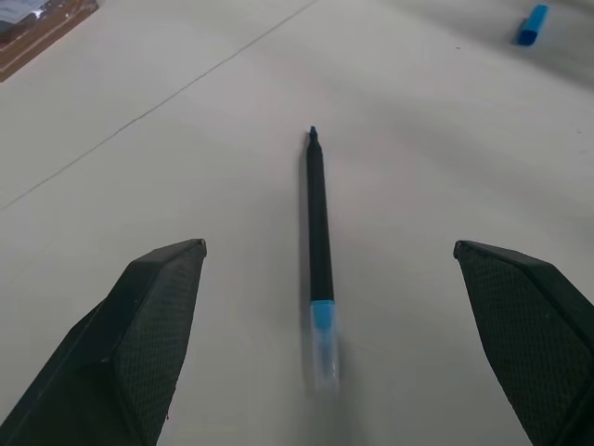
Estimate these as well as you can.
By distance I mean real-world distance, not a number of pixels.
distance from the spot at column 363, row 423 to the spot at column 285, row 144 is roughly 0.143 m
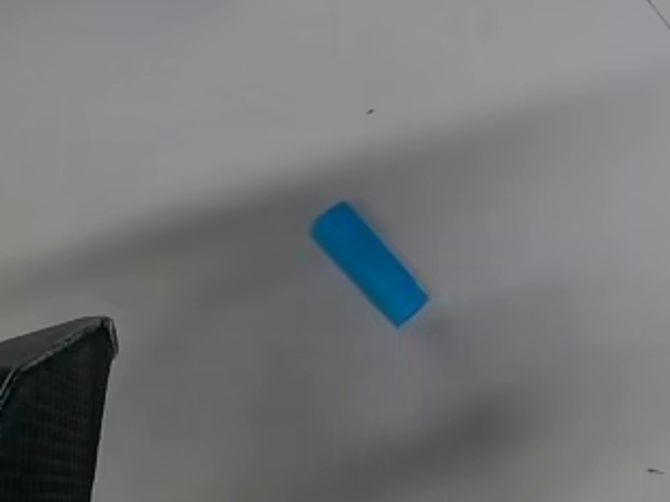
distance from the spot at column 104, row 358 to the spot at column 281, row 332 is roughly 0.104 m
